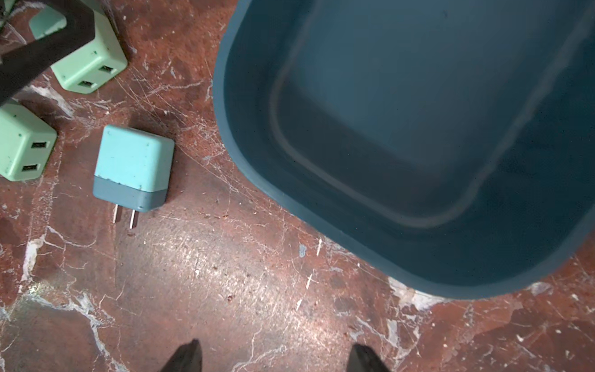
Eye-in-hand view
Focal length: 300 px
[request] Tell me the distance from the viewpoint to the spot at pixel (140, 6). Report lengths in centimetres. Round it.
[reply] I'd estimate 20cm.
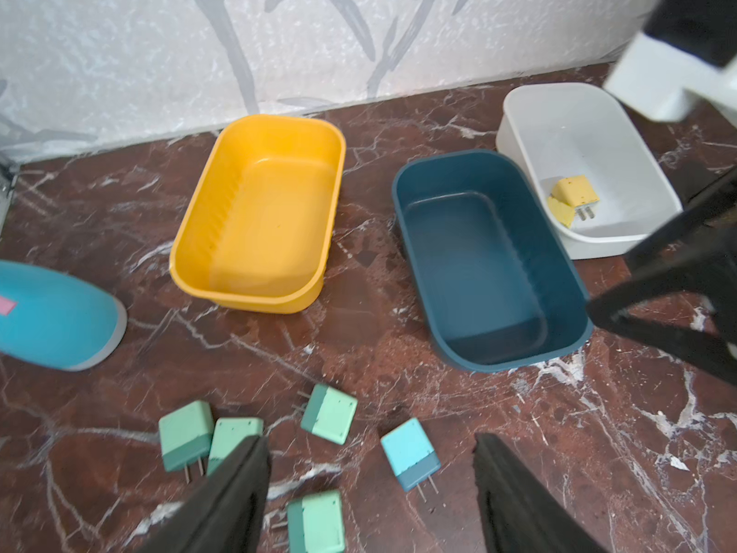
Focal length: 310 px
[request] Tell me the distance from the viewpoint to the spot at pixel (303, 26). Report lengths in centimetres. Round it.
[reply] I'd estimate 44cm.
